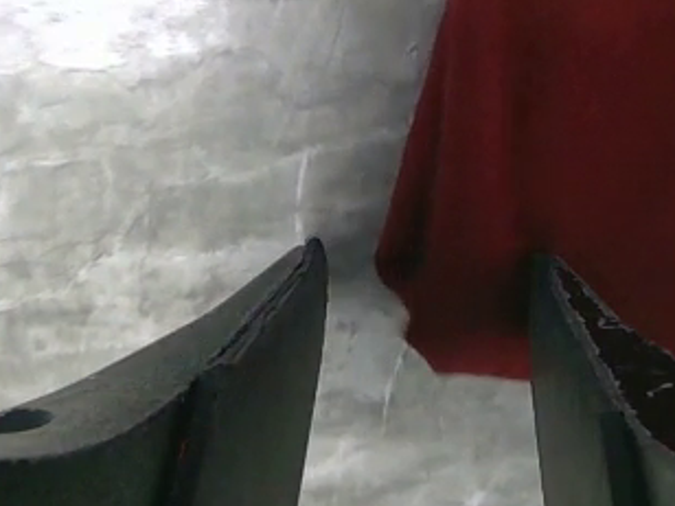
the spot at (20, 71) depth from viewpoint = 13.7 cm
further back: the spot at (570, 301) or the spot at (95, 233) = the spot at (95, 233)
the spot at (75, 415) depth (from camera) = 8.2 cm
